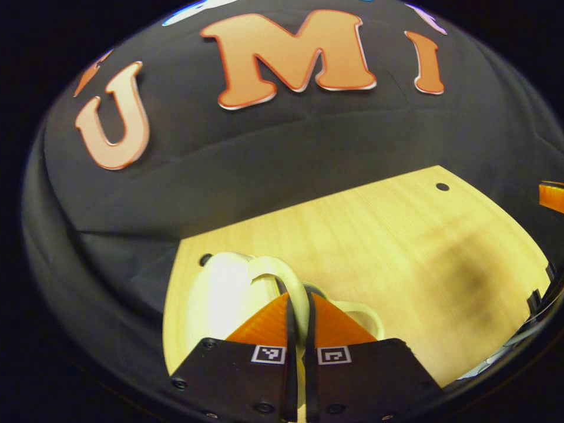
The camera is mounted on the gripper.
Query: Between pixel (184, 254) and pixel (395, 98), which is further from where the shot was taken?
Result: pixel (184, 254)
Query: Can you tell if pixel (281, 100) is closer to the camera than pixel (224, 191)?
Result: yes
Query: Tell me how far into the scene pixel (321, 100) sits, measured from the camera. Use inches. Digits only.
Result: 14.8
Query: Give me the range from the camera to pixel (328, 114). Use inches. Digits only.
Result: 15.9
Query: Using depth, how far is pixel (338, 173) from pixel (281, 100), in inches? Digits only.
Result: 11.6
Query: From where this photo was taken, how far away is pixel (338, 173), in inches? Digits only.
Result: 21.2
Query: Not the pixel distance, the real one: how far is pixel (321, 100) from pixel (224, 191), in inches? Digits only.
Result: 15.4
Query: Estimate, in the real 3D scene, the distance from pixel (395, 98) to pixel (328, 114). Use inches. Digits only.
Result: 8.9
